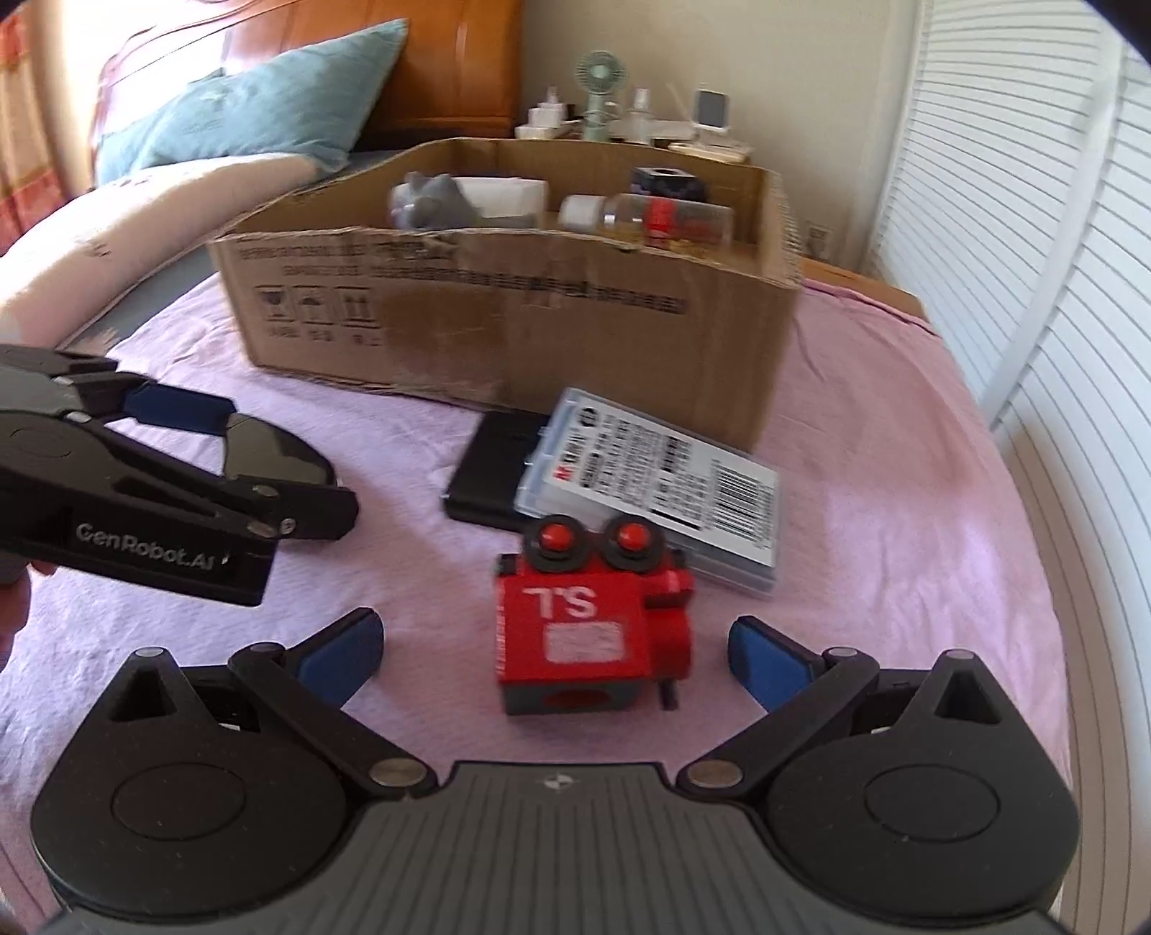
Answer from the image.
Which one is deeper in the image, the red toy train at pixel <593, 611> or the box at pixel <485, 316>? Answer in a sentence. The box is more distant.
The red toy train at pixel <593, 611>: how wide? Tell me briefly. Somewhere near 4.7 centimetres.
